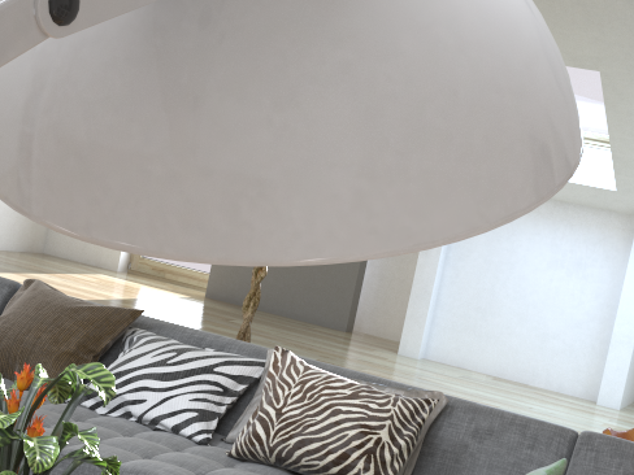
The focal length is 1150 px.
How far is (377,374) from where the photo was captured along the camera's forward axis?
8823mm

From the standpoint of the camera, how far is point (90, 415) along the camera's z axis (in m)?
3.63

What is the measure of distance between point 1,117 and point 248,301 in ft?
13.5

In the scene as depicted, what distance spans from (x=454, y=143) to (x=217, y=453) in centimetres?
326

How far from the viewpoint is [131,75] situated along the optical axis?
0.25 m

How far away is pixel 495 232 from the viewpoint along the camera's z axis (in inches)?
405

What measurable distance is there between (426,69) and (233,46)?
0.14ft

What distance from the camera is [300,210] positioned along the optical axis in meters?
0.24

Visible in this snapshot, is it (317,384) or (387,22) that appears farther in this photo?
(317,384)

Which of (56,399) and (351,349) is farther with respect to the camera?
(351,349)

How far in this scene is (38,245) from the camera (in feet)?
43.0

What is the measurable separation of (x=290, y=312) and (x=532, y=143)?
11.4 meters

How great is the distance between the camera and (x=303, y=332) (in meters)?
10.6

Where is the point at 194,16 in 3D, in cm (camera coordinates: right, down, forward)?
(-3, -5, 25)

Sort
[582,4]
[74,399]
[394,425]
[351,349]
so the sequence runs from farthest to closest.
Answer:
[351,349] > [582,4] > [394,425] > [74,399]

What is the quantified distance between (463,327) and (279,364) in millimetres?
6983

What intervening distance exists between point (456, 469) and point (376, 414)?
37 centimetres

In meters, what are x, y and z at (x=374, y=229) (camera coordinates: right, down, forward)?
(0.01, 0.00, 0.25)

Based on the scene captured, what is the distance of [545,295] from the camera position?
10.1 meters

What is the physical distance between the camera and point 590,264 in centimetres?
993

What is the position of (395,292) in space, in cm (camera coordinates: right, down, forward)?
(79, 56, 1153)

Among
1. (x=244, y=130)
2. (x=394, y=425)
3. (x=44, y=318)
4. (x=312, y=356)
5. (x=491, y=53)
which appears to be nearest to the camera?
(x=244, y=130)

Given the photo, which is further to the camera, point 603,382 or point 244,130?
point 603,382
